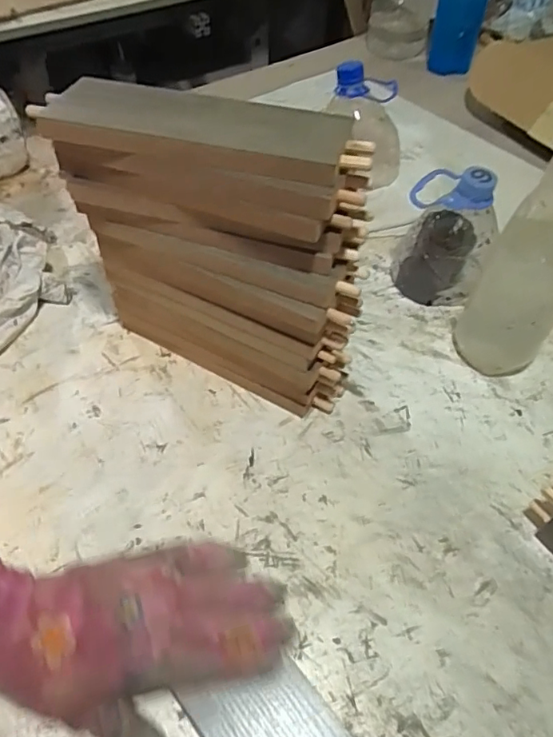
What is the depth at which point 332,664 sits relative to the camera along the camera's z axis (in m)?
0.34

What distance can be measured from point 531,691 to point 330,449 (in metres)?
0.21

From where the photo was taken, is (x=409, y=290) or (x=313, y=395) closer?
(x=313, y=395)

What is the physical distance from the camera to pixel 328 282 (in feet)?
1.19

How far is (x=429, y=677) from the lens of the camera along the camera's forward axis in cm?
33.5

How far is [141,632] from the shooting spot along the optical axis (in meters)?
0.31

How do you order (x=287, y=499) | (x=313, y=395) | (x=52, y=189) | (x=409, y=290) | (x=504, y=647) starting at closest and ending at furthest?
(x=504, y=647)
(x=287, y=499)
(x=313, y=395)
(x=409, y=290)
(x=52, y=189)

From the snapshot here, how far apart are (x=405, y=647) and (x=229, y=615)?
119 mm

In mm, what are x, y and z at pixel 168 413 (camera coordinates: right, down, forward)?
(-95, 39, 459)

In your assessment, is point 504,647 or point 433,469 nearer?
point 504,647

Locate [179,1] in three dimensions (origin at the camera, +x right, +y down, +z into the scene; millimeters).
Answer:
(-236, -894, 1279)

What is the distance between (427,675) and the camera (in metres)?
0.34

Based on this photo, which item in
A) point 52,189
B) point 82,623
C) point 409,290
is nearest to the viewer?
point 82,623

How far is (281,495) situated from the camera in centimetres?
41.2

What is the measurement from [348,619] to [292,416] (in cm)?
16.7

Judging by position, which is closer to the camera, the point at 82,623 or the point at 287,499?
the point at 82,623

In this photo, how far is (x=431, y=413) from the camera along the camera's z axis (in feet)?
1.51

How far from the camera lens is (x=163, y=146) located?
33.5 centimetres

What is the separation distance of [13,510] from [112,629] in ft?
0.49

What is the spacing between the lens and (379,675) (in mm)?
335

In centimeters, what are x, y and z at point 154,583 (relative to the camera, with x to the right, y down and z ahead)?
(-7.7, 13.5, 33.0)

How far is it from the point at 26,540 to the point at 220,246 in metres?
0.26

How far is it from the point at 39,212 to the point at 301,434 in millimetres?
465
